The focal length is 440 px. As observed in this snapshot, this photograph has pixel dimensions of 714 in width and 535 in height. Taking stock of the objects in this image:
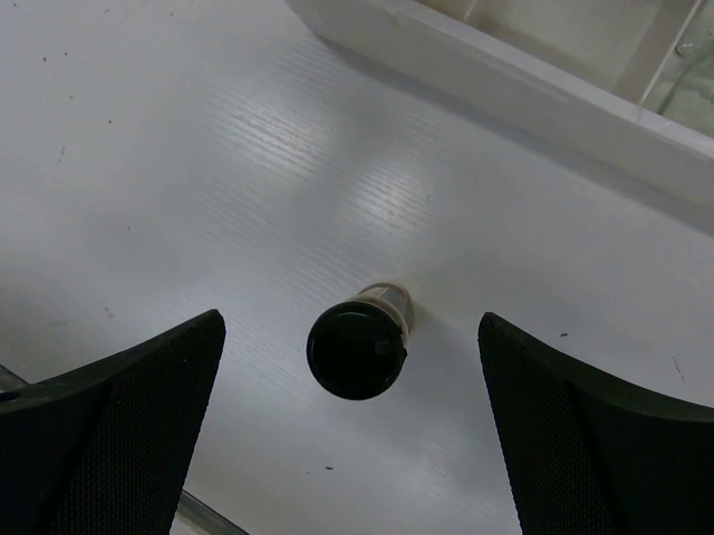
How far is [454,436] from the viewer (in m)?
0.28

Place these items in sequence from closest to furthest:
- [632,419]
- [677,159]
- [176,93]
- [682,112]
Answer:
[632,419] → [677,159] → [682,112] → [176,93]

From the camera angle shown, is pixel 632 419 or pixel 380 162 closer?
pixel 632 419

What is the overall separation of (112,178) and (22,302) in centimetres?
12.0

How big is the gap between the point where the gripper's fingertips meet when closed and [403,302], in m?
0.12

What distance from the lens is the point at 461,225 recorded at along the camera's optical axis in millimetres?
271

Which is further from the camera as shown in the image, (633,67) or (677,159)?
(633,67)

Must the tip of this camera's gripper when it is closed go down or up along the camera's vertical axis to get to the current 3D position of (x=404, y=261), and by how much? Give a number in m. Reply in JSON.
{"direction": "up", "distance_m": 0.021}

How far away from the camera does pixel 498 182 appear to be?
266mm

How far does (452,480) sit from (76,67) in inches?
15.15

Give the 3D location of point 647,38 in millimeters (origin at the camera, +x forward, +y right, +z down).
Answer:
(244, 158, -128)

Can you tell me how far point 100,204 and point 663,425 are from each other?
34.9cm

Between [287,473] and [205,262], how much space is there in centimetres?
15.5

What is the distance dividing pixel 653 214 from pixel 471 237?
10.5 cm

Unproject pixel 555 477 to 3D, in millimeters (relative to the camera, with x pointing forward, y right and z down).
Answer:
(88, 38, 43)

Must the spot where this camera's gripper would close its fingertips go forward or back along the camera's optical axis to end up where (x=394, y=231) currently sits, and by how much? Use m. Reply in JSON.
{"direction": "forward", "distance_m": 0.129}

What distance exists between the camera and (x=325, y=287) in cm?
28.7

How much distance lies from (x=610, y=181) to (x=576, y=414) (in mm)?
219

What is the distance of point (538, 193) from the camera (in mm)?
262

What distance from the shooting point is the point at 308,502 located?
0.30m

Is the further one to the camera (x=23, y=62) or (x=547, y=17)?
(x=23, y=62)

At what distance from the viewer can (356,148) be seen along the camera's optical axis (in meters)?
0.28

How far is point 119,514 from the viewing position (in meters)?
0.09

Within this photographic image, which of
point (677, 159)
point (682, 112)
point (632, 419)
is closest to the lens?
point (632, 419)

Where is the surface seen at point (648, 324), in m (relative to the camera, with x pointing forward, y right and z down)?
(0.256, 0.166, 0.036)

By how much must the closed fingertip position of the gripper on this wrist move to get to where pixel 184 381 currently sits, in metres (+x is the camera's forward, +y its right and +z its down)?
(-0.031, -0.043, 0.013)

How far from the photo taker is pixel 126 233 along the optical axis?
1.013 ft
